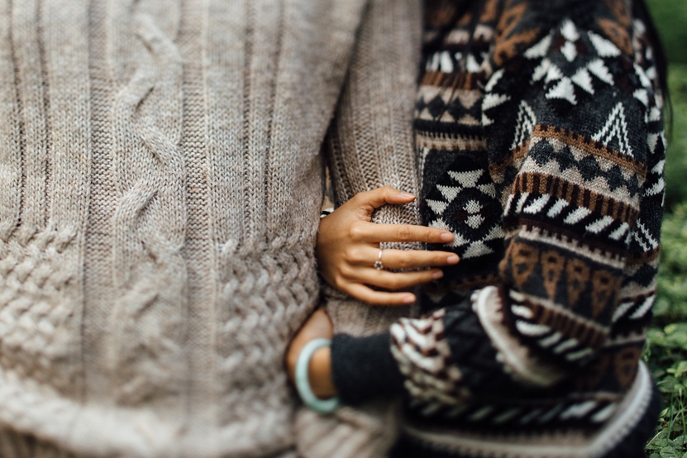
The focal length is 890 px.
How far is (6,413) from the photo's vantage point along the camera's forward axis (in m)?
1.36

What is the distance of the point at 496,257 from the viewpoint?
1617 millimetres

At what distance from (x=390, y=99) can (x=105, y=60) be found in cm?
51

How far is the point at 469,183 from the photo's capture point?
161cm

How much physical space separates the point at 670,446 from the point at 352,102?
5.49ft

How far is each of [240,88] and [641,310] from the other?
31.0 inches

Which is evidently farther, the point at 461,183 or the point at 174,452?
the point at 461,183

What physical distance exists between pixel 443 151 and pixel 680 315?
206cm

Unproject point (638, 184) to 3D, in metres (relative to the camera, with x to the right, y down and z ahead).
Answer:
(0.47, -0.07, 1.43)

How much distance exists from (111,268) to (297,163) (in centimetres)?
36

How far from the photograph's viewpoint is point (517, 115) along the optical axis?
1495 mm

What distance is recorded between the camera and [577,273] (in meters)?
1.38

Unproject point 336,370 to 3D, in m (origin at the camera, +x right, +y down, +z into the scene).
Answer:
(-0.01, 0.23, 1.44)

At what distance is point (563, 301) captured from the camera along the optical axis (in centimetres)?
136

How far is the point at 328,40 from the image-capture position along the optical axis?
5.08 feet

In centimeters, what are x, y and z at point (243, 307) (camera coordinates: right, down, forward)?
(-16, 13, 144)

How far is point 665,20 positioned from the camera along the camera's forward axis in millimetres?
8138

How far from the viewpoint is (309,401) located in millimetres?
1462

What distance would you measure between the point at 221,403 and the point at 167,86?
513 mm
